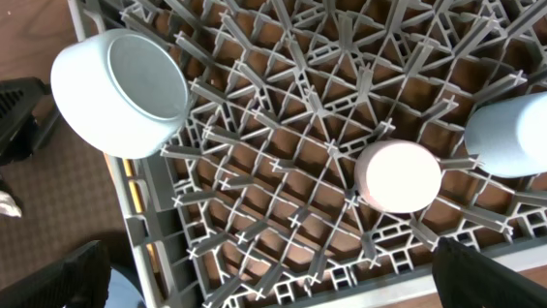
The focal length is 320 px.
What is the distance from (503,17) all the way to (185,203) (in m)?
0.380

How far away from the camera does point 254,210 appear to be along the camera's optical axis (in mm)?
386

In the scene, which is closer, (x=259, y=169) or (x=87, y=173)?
(x=259, y=169)

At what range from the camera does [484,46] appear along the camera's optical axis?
325 millimetres

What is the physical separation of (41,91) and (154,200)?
0.153m

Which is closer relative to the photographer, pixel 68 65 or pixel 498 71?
pixel 68 65

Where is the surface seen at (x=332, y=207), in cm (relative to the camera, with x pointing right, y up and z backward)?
(6.8, -6.2, -36.2)

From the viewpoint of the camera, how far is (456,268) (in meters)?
0.078

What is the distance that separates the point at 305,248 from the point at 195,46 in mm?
258

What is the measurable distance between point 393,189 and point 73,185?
430 millimetres

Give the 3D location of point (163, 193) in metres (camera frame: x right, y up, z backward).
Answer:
(-0.131, -0.047, -0.373)

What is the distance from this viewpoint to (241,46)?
396 millimetres

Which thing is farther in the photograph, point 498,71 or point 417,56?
point 498,71

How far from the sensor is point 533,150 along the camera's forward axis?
0.760 ft

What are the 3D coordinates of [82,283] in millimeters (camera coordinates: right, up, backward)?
(-46, -31, -76)

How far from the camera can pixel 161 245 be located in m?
0.346

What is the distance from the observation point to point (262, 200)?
383 millimetres

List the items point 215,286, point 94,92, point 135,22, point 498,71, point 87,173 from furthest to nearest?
point 87,173
point 215,286
point 135,22
point 498,71
point 94,92

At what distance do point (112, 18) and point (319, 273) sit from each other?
40.3 centimetres

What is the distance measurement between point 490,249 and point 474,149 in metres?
0.108

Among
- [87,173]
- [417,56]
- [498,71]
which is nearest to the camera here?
[417,56]

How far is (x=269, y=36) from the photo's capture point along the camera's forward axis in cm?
39.0

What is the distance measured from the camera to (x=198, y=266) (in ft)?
1.259
